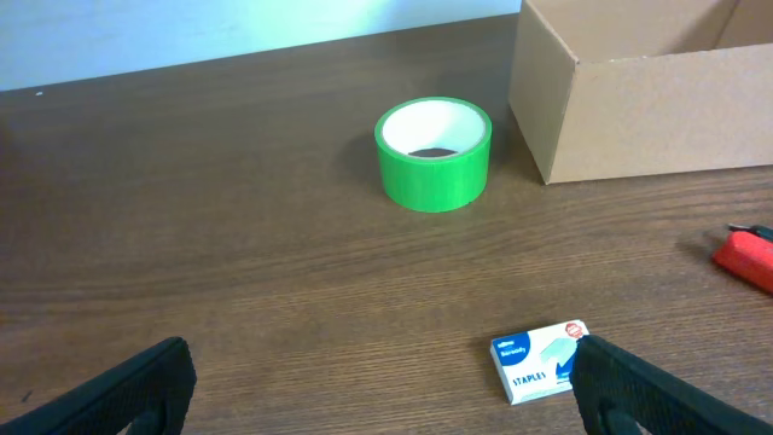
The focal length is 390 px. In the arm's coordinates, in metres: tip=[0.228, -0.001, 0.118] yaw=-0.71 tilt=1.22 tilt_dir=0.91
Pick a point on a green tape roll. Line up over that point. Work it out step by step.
Green tape roll: at (433, 185)
Going straight down, the gripper lands: below the image
Error right in the image ~ 0.022 m
Error up in the image ~ 0.176 m
Image right, in the arm's axes = (cos(yaw), sin(yaw)) = (cos(-0.71), sin(-0.71)) = (0.758, -0.652)
Image up, in the arm's axes = (-sin(yaw), cos(yaw)) = (0.652, 0.758)
Move = error right * image right + error up * image up = 0.022 * (0.758, -0.652) + 0.176 * (0.652, 0.758) = (0.131, 0.119) m
Target = tip + move = (0.228, -0.001) + (0.131, 0.119) = (0.359, 0.118) m
Distance to move = sqrt(0.131**2 + 0.119**2) = 0.177 m
Lined up before moving (within 0.02 m)? 0.177 >= 0.02, so no
